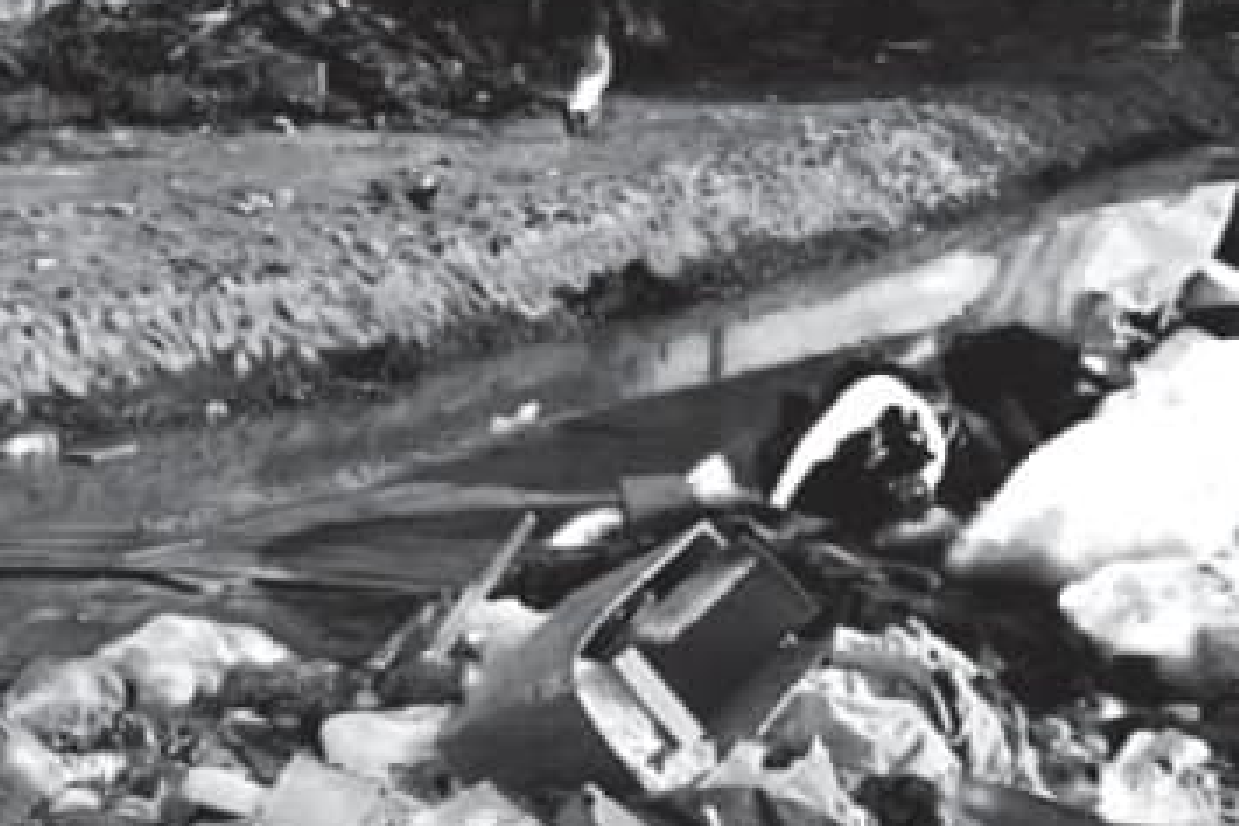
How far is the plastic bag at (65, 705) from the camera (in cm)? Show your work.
Edge pixels: (3, 700), (128, 700)
Real size ≈ 27.5 cm
Apparent size = 128 − 3 = 125 px
Focal length ≈ 3210 px
Distance = focal length × real size / apparent size = 3210 × 27.5 / 125 = 706.2 cm
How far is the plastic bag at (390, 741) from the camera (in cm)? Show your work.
Edge pixels: (318, 733), (446, 723)
Real size ≈ 25.4 cm
Apparent size = √((446 − 318)² + (733 − 723)²) = 128 px
Distance = focal length × real size / apparent size = 3210 × 25.4 / 128 = 637.0 cm
